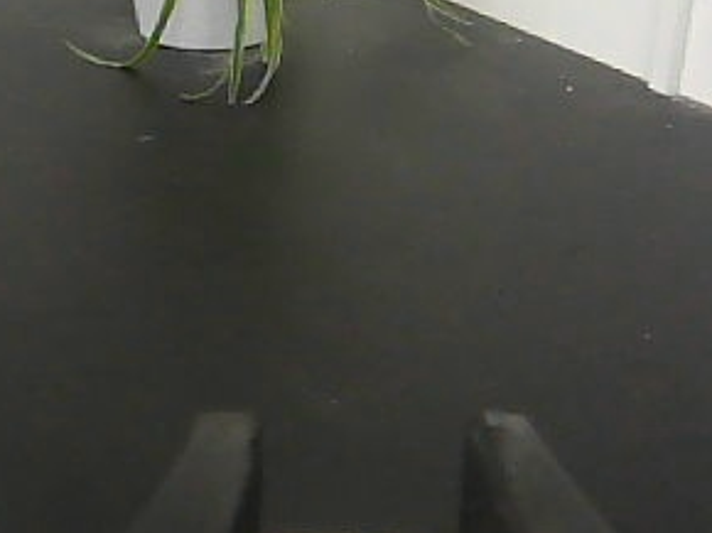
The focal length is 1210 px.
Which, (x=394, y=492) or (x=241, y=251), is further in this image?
(x=241, y=251)

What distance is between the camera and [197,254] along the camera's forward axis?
78.3cm

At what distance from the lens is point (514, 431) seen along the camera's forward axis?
0.12m

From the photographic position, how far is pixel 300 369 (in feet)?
2.17

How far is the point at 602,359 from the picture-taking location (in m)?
0.68

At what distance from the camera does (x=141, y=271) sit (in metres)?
0.76

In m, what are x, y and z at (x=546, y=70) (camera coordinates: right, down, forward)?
(0.182, -0.189, 1.160)

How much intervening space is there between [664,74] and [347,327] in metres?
0.54

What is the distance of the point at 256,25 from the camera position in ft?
3.89

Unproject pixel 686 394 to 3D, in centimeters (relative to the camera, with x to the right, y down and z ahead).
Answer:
(17.5, 6.8, 65.3)

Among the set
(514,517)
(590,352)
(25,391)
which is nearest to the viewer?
(514,517)

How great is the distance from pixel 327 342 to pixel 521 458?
58.0 centimetres

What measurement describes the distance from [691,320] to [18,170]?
1.607 ft

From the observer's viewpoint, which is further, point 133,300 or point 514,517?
point 133,300

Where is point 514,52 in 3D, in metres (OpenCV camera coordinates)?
(0.158, -0.214, 1.208)

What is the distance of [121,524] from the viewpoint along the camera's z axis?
1.771 ft

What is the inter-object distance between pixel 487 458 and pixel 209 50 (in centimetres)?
110.8

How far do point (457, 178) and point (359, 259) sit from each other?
6.26 inches

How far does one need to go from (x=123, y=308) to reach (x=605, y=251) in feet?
1.03

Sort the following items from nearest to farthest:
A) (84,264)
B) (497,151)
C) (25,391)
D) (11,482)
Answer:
1. (11,482)
2. (25,391)
3. (84,264)
4. (497,151)

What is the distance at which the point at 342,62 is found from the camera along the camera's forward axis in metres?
1.17

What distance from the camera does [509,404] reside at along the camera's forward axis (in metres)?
0.64

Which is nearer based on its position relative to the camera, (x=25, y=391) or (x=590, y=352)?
(x=25, y=391)
